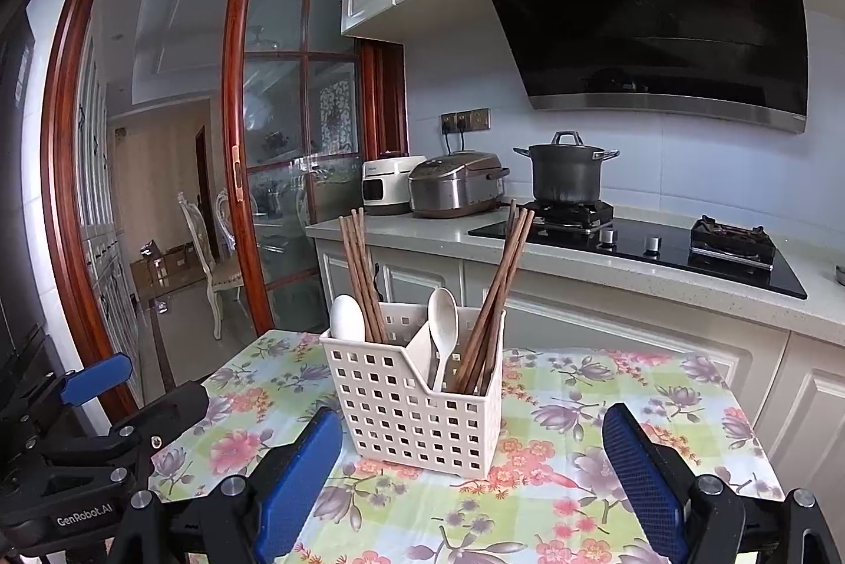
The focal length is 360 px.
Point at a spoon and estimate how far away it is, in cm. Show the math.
Pixel: (443, 312)
Edge pixels: (441, 287), (445, 371)
Apparent size = sqrt((445 - 441)**2 + (371 - 287)**2) = 84 px
Real size ~ 8.1 cm
Distance from the camera = focal length * real size / apparent size = 360 * 8.1 / 84 = 34.7 cm
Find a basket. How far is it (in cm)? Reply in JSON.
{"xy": [400, 422], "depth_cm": 31.6}
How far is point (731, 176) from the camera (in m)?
0.85
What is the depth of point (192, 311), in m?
2.81
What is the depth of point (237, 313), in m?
2.66
